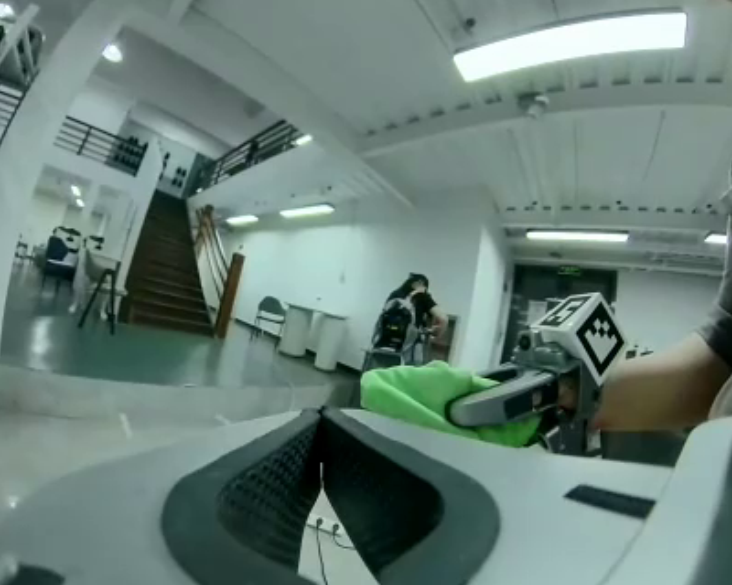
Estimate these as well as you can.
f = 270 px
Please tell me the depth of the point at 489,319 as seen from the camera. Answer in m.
3.752 m or so.

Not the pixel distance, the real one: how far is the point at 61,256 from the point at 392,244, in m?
Around 5.152 m.

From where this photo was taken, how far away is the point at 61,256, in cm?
It's roughly 272.4 cm from the lens.

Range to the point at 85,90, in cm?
That's 338.3 cm.

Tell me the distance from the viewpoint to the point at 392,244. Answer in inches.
Maybe 144.1 in.

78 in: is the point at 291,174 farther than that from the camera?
yes

